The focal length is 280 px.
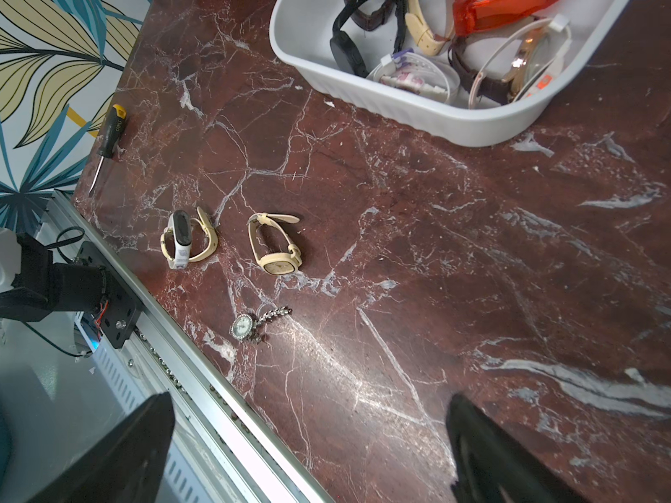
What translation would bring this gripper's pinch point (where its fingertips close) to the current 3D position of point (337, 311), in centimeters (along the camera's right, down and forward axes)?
(1.1, 0.2, 16.8)

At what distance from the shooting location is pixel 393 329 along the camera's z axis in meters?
0.243

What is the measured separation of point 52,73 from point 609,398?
2.733 ft

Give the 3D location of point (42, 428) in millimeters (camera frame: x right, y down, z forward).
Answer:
(-473, 268, 408)

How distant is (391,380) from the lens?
0.780 ft

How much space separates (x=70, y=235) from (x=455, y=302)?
2.089ft

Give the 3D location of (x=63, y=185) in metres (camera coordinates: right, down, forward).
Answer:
(-0.582, -0.132, 0.541)

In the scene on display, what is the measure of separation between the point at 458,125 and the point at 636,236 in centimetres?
12.7

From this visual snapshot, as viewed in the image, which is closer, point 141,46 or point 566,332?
point 566,332

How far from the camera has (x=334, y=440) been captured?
24.7cm

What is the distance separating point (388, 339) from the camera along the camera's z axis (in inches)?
9.57

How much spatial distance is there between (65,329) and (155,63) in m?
0.450

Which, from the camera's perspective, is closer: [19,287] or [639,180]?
[639,180]

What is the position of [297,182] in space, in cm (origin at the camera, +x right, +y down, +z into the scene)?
(-4.3, -6.9, 30.0)

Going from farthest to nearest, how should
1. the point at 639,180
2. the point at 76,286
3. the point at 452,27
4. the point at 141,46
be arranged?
the point at 141,46 > the point at 76,286 > the point at 452,27 > the point at 639,180

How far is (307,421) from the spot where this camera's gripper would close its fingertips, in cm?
18.9

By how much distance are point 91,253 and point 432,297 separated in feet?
1.682

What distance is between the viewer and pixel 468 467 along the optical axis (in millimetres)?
89

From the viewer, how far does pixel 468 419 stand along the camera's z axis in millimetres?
88

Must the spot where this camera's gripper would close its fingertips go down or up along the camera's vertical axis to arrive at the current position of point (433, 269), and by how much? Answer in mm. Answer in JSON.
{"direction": "up", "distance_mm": 36}

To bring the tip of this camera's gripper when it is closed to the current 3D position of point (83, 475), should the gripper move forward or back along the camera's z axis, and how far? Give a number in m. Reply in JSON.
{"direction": "back", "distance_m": 0.037}

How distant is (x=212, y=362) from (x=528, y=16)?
1.325ft

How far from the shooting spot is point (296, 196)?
29.9 centimetres

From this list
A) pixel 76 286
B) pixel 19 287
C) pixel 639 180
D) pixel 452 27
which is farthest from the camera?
pixel 76 286

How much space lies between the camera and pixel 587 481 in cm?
19.0

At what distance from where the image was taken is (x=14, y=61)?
0.416 meters
